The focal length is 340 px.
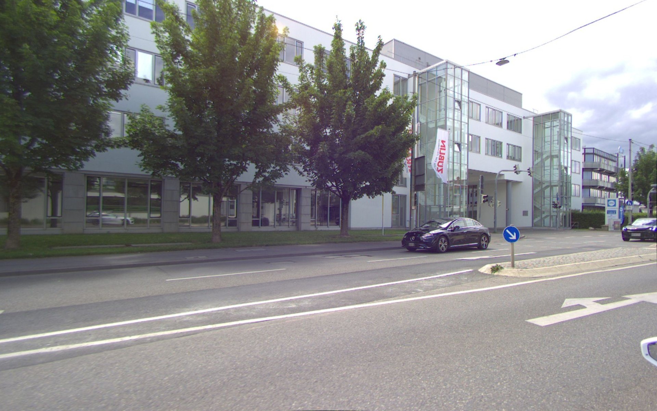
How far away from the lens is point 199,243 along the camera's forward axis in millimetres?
15659

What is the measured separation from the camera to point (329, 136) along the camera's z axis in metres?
19.2

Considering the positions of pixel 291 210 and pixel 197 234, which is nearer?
pixel 197 234

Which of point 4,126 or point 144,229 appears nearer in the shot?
point 4,126

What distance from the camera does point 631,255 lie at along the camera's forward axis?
1126 cm

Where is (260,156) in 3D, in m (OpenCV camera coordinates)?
(-3.27, -2.30, 15.62)

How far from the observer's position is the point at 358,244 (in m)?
16.7

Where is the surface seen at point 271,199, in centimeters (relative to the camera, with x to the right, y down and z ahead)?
(-554, -78, 3116)

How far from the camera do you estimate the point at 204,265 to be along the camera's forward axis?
10.5 metres

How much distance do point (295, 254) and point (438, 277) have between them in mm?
6720

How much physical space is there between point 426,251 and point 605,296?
845 centimetres

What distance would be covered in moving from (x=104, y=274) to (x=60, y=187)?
1281 cm

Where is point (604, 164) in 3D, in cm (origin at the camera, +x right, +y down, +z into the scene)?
(6024, -926, 7425)

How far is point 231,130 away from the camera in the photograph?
15.9 m

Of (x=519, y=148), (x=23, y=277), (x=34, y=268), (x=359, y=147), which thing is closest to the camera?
(x=23, y=277)

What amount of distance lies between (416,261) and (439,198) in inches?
840

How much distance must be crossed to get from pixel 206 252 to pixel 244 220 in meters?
10.7

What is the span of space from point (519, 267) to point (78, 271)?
460 inches

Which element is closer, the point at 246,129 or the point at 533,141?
the point at 246,129

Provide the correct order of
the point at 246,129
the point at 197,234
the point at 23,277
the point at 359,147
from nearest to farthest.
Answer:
the point at 23,277
the point at 246,129
the point at 359,147
the point at 197,234

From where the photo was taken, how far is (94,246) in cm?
1340

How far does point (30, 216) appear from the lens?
21.9 m

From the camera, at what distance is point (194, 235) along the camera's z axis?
60.5 ft
